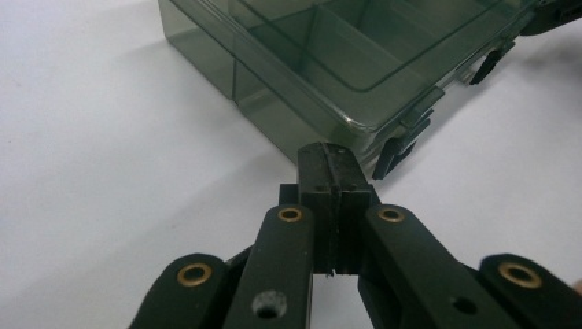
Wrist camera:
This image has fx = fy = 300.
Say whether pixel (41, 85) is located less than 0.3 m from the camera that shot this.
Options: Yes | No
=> Yes
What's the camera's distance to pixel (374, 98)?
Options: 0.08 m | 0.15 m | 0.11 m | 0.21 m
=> 0.11 m
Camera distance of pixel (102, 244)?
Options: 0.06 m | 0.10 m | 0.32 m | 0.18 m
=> 0.10 m
